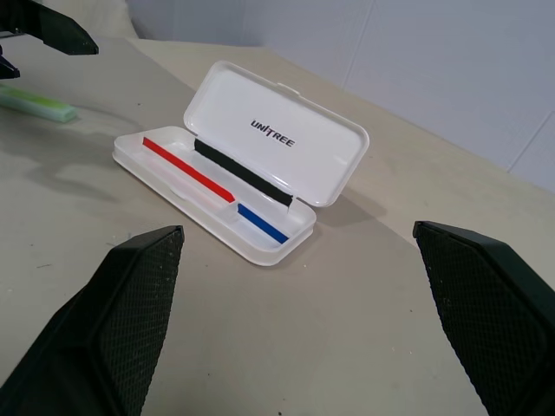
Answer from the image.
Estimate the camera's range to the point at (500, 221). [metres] 0.441
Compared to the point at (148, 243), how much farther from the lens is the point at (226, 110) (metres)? 0.283
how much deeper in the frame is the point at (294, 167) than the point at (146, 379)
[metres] 0.266
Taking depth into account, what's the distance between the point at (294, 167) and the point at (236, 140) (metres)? 0.069
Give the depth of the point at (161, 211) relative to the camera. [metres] 0.292
